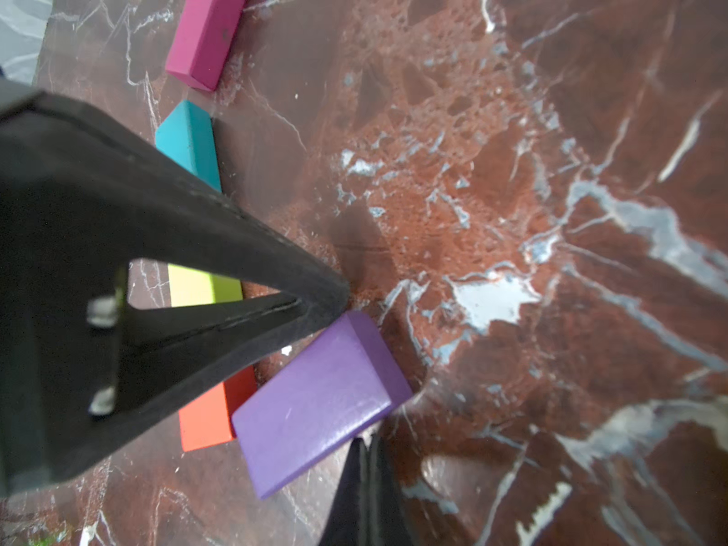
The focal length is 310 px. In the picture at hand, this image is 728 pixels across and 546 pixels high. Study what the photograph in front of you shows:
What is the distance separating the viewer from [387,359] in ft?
0.30

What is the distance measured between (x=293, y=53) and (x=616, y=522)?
18.3cm

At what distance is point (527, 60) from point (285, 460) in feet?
0.44

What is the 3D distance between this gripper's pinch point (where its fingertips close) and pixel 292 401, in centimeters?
2.7

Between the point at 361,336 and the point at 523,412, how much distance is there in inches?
1.83

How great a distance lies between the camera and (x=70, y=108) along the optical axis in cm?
6.2

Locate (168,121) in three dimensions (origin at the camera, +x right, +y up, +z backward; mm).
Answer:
(-101, 73, -159)

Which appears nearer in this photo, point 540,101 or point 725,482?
point 725,482

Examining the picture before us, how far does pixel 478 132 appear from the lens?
9.4cm

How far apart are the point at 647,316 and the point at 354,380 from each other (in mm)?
72

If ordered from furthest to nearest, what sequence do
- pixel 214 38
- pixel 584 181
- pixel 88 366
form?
1. pixel 214 38
2. pixel 584 181
3. pixel 88 366

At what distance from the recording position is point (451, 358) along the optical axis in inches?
3.54

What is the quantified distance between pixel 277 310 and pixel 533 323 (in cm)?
7.3

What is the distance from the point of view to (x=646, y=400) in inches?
2.68

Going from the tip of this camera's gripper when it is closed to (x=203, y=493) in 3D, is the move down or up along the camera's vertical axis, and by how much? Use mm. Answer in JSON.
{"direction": "down", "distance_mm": 40}

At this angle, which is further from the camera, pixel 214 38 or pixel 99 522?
pixel 99 522

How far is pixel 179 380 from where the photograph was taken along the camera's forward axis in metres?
0.08

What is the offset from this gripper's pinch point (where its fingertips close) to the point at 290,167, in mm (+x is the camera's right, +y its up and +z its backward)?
(-32, 93, -37)

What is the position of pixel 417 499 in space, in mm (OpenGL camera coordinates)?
(16, -62, -90)

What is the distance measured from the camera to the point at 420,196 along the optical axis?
0.10 m

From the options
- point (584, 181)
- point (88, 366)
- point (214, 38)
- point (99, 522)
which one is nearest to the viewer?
point (88, 366)

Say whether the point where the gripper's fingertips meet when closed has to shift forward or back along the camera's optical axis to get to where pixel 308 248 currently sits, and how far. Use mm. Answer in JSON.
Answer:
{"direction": "forward", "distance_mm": 27}

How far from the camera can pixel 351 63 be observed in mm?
122

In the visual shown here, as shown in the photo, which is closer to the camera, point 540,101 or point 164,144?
point 540,101

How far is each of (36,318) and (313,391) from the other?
64 millimetres

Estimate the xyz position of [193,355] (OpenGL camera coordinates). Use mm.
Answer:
(-45, -20, -82)

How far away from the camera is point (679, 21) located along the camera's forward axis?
0.07 meters
